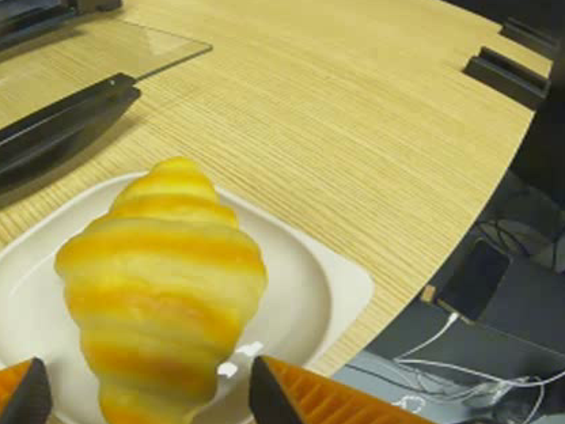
| nearer item, point (478, 150) vs the white plate located at (329, 288) | white plate located at (329, 288) |
| deeper object, point (277, 243) vs the wooden table located at (356, 105) | wooden table located at (356, 105) |
| line length the white plate located at (329, 288) to point (402, 196) (mm) | 89 |
| depth to point (315, 207) (mm) | 238 |
| point (55, 46) observed depth (mm) | 313 |
| additional distance point (402, 196) beyond point (360, 423) (mm) | 152 |
